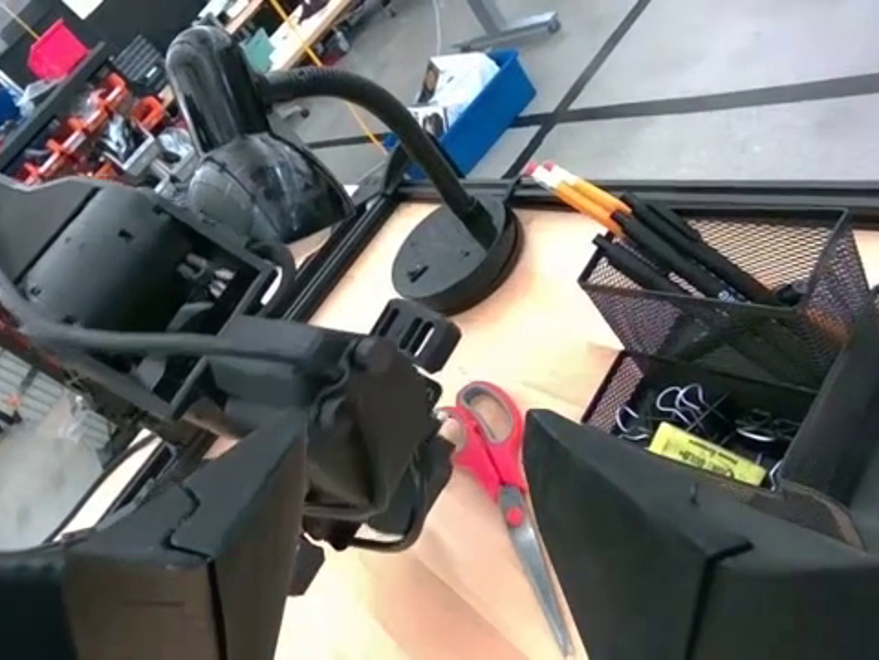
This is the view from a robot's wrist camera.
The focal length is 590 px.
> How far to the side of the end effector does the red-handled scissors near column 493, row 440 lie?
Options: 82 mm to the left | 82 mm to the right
82 mm to the right
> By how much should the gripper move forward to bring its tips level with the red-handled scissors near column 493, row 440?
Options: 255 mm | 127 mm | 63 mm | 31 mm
255 mm
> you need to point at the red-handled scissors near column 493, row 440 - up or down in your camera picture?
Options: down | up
down
